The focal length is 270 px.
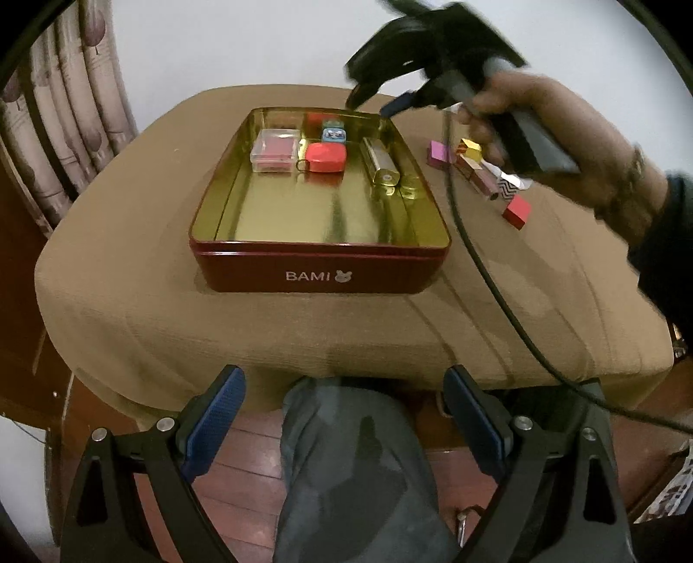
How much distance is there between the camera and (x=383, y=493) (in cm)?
15.4

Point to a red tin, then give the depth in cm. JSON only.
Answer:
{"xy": [321, 271], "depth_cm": 16.4}

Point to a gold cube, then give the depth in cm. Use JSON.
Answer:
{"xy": [470, 150], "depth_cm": 30.3}

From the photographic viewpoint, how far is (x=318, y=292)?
188mm

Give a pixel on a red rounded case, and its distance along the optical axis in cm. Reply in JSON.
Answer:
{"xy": [324, 157], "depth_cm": 24.8}

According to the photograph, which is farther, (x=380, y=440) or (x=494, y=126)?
(x=380, y=440)

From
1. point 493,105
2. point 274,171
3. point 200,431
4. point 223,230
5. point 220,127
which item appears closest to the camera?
point 200,431

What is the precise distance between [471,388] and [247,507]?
691mm

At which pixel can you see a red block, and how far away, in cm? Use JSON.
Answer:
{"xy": [518, 211], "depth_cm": 25.9}

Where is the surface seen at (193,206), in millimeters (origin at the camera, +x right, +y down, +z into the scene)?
(-149, -87, 225)

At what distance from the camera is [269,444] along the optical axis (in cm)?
56.5

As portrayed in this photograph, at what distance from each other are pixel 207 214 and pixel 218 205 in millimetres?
28

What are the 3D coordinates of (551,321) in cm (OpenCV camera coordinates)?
(20.3, 2.6, 20.3)

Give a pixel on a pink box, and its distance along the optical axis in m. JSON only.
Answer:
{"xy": [438, 154], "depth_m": 0.300}

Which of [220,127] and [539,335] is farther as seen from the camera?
[220,127]

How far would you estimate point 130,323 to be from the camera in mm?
160

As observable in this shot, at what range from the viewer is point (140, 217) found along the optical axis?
0.698 feet

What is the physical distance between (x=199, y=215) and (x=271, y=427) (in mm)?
589

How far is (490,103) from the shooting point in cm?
12.5

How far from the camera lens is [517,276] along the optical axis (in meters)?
0.224

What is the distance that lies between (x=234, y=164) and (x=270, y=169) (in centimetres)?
4.0

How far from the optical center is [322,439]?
0.182 metres

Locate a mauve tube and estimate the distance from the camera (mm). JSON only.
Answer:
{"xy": [481, 178], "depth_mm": 281}
